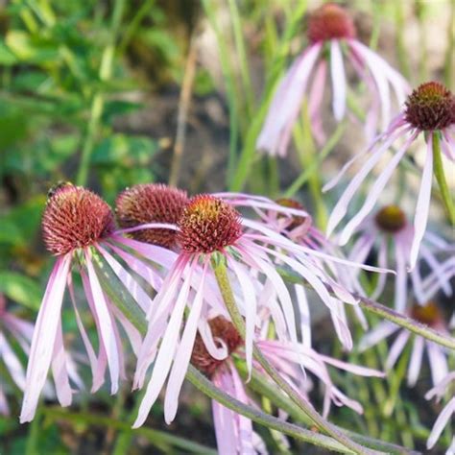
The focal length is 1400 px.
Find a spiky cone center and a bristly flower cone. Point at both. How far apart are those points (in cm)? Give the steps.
Spiky cone center: at (75, 219), depth ≈ 52.8 cm
Bristly flower cone: at (151, 211), depth ≈ 56.8 cm
Gap in the image plane ≈ 2.7 cm
Depth gap = 56.8 - 52.8 = 4.0 cm
Distance = sqrt(gap in the image plane^2 + depth gap^2) = sqrt(2.7^2 + 4.0^2) = 4.8 cm
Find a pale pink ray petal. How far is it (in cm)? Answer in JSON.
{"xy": [45, 337], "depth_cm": 49.7}
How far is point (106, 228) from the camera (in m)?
0.540
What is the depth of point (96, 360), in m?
0.532
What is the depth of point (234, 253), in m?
0.505
